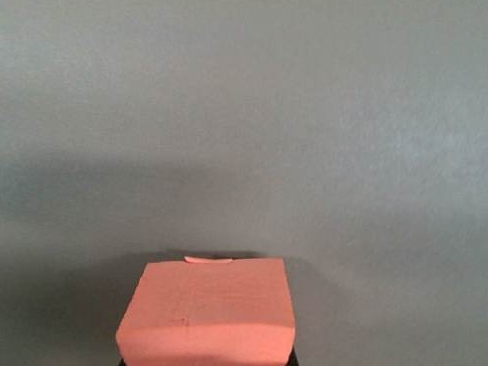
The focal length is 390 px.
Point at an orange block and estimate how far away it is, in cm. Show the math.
Location: (205, 336)
Endpoints: (122, 356), (288, 356)
Size in the image = 288 − 122 = 166 px
Real size ≈ 5.5 cm
Distance = focal length × real size ÷ size in the image = 390 × 5.5 ÷ 166 = 12.9 cm
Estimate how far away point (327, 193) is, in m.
0.186
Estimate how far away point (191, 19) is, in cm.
17.8
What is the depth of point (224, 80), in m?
0.182
